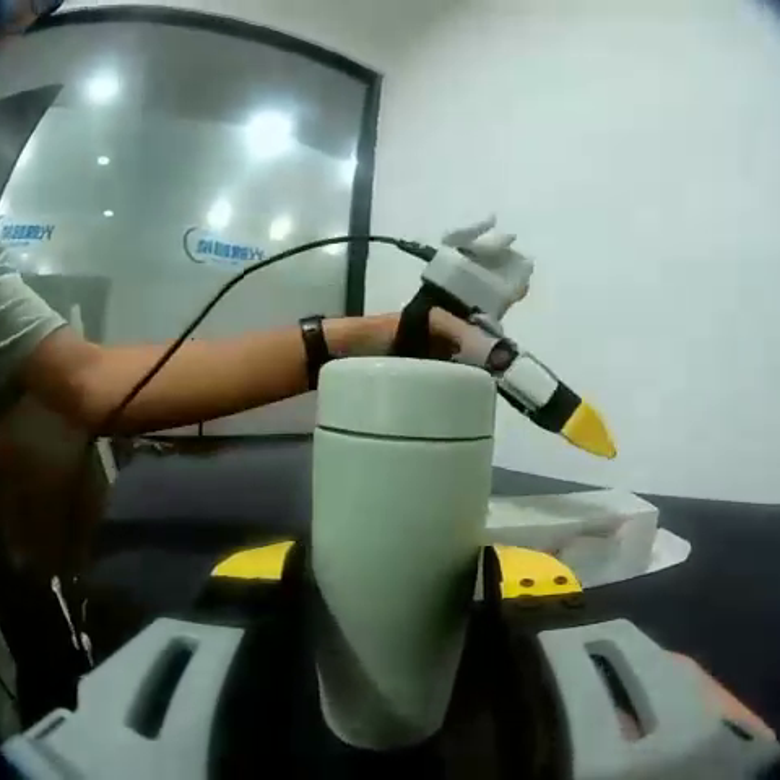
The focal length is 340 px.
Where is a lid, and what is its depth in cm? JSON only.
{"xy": [379, 397], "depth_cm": 8.7}
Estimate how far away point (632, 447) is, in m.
0.48
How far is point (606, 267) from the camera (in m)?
0.51
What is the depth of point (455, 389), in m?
0.09
